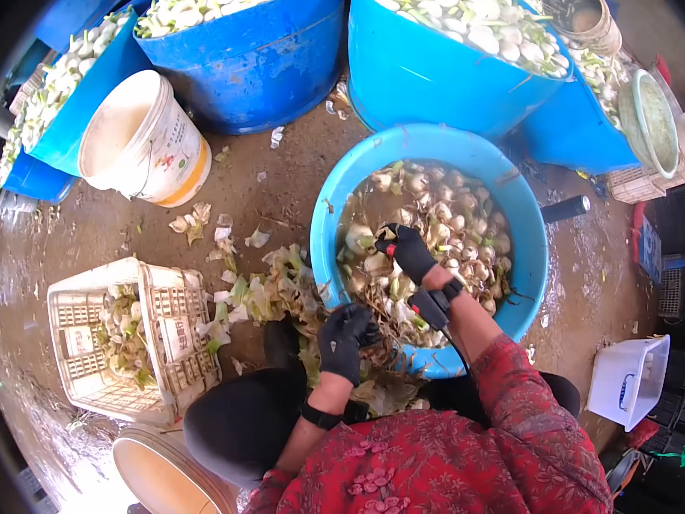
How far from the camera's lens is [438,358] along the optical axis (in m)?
0.508

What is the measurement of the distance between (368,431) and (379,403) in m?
0.307

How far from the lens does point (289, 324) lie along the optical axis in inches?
25.52

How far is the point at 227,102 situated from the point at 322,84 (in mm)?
294

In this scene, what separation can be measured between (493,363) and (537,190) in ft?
2.349

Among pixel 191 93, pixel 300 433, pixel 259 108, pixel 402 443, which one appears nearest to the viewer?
pixel 402 443

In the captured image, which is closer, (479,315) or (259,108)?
(479,315)

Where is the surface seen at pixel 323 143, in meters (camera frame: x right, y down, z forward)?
(-0.058, -0.331, 0.720)

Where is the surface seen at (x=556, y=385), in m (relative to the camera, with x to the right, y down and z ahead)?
(0.352, 0.212, 0.290)

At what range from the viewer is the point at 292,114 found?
698 mm

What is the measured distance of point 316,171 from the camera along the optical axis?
712 mm

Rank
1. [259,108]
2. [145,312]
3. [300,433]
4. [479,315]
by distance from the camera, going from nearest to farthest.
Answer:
[300,433] → [479,315] → [145,312] → [259,108]

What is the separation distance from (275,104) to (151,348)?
662mm

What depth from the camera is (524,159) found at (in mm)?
710

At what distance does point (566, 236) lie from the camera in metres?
0.683

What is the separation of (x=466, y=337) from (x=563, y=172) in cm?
85.5

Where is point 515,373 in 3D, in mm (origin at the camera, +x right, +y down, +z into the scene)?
(220, 149, 260)

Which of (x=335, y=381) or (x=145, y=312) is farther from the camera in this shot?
(x=145, y=312)

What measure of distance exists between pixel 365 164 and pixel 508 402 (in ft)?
1.687

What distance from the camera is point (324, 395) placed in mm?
314

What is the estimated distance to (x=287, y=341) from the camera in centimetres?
62.4

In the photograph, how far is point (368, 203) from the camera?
1.947 ft
